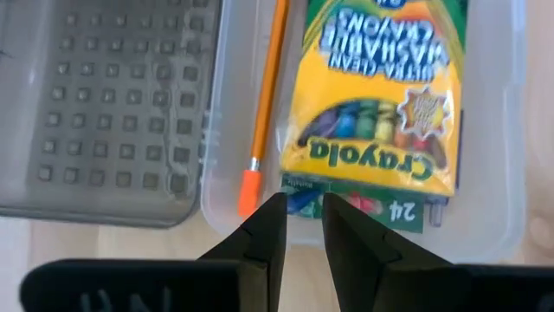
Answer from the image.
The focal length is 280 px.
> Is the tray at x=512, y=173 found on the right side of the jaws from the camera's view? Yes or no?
yes
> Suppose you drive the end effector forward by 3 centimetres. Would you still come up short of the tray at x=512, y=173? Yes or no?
yes
